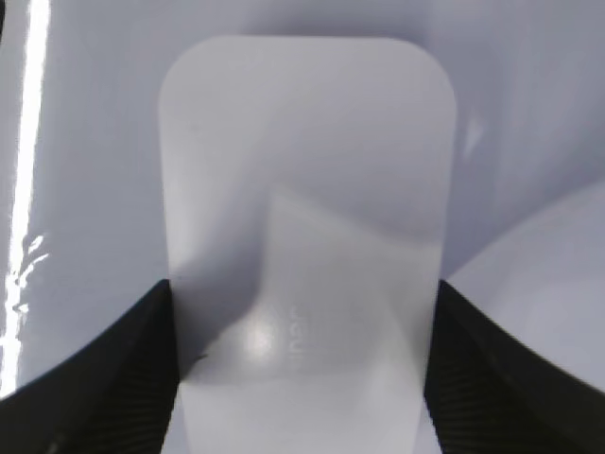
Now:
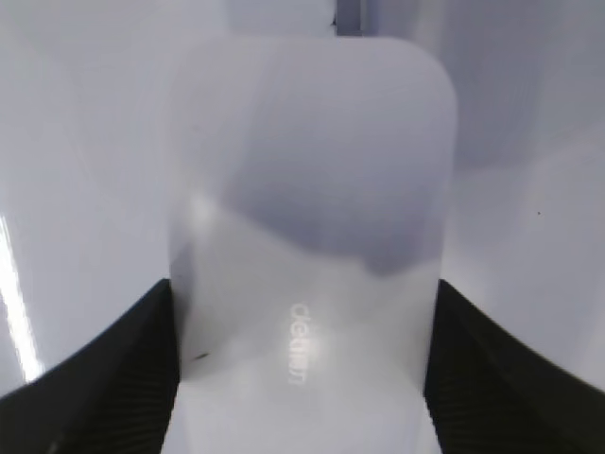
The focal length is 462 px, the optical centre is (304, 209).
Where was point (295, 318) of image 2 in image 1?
moved
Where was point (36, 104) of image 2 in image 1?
out of view
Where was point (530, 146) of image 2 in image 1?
out of view
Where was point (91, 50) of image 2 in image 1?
out of view
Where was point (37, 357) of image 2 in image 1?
out of view
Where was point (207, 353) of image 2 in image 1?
moved
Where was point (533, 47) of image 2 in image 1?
out of view
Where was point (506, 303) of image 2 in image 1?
out of view
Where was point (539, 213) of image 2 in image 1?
out of view
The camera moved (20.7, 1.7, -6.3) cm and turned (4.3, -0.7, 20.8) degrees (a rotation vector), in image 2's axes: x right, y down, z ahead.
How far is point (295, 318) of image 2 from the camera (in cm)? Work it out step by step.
Same point in image 1: it moved, so can't triangulate
Depth ≈ 10.5 cm
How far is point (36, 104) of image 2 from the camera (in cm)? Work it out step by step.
Same point in image 1: out of view, so can't triangulate
Depth ≈ 18.8 cm
